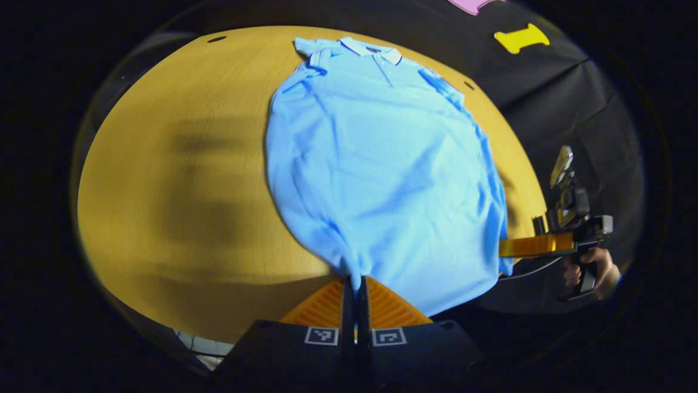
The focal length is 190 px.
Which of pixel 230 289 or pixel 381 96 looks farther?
pixel 381 96

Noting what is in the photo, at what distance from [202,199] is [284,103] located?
5.66 inches

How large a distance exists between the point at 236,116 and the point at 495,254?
1.217ft

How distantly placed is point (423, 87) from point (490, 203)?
0.284m

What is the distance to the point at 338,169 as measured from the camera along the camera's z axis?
6.92 inches

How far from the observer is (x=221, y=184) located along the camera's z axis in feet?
0.455

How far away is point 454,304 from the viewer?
156 mm

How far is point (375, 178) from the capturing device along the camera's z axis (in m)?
0.186

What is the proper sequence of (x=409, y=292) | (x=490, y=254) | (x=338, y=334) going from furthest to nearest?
(x=490, y=254) → (x=409, y=292) → (x=338, y=334)

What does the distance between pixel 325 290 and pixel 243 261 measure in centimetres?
6.7

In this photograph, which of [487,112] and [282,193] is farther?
[487,112]

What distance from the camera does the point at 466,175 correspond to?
0.234 m

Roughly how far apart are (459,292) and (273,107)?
311mm

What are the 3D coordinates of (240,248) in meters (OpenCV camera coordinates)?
(-0.085, 0.046, 0.127)

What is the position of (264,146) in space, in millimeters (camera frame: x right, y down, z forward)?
(-80, -54, 163)

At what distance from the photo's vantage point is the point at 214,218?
0.127 metres

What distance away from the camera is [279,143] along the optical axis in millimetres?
163

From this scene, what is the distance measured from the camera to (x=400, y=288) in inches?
5.95

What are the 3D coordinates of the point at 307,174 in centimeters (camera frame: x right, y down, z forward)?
(-3.5, -2.1, 15.7)

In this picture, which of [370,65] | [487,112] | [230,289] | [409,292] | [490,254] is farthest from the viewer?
[487,112]

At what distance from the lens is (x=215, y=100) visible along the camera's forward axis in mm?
163

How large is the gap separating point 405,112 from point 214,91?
0.271 m

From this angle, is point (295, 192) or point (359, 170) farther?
point (359, 170)
